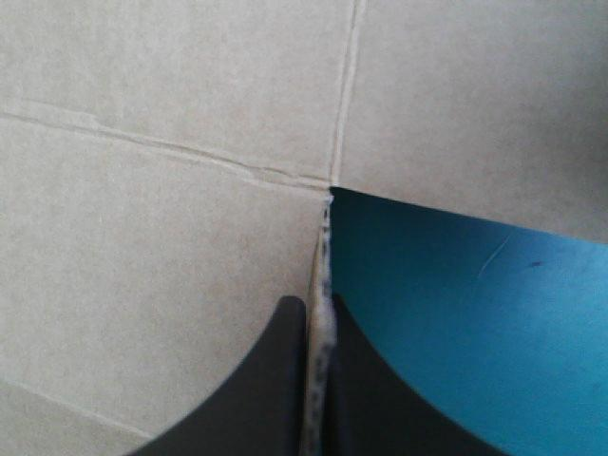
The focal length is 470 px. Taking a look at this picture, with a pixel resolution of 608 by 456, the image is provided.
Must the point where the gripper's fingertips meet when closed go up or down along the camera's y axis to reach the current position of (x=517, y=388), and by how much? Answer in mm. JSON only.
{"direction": "down", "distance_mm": 31}

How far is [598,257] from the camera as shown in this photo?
0.151m

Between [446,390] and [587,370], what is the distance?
47 millimetres

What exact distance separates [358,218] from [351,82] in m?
0.048

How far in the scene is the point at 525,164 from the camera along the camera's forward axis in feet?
0.498

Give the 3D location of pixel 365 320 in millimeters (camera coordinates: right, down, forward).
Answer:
(23, 43, 175)

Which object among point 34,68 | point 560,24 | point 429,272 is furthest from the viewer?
point 34,68

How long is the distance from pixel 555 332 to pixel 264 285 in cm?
10.2

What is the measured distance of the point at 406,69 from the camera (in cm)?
15.6

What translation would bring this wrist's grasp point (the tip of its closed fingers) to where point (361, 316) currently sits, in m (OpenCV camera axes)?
(0.020, 0.009, 0.053)

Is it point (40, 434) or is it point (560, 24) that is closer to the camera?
point (560, 24)

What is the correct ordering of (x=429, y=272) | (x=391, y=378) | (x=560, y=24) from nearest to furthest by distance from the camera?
(x=391, y=378)
(x=560, y=24)
(x=429, y=272)

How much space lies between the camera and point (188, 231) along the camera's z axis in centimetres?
18.5

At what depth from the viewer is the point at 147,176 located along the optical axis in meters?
0.187

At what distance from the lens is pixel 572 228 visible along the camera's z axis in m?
0.152

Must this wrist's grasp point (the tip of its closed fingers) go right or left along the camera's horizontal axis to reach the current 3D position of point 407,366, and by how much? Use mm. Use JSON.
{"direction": "right", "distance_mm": 37}

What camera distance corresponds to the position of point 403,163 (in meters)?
0.161

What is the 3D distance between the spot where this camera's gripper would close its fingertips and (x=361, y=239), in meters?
0.055

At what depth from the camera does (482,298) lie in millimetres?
163

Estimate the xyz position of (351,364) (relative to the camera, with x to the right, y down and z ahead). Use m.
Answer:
(0.009, 0.029, 0.085)

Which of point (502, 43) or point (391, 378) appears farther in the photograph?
point (502, 43)

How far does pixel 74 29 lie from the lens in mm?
184

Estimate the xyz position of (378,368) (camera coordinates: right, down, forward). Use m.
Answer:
(0.014, 0.029, 0.084)

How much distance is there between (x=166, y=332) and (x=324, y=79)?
0.120 m

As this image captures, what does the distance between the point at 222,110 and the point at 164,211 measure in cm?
4.7

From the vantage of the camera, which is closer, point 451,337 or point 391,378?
point 391,378

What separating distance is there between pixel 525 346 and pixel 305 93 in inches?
4.56
